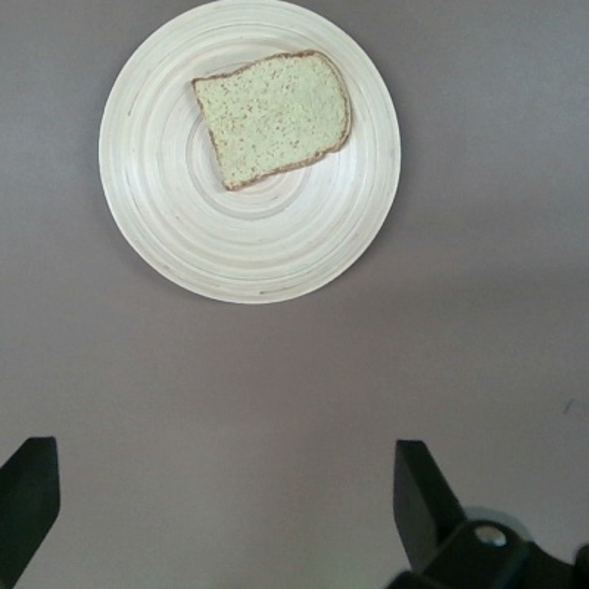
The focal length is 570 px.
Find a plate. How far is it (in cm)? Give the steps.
Location: (273, 240)
Edge pixels: (99, 150), (399, 150)
Size in the image = 399 - 99 = 300 px
Real size ≈ 30.2 cm
Depth = focal length · real size / size in the image = 570 · 30.2 / 300 = 57.4 cm
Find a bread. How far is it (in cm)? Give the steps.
Location: (279, 112)
Edge pixels: (211, 136), (346, 93)
Size in the image = √((346 - 211)² + (136 - 93)²) = 142 px
Real size ≈ 14.1 cm
Depth = focal length · real size / size in the image = 570 · 14.1 / 142 = 56.6 cm
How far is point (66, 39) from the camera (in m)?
0.599
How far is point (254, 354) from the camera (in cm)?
64.8
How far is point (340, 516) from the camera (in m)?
0.674
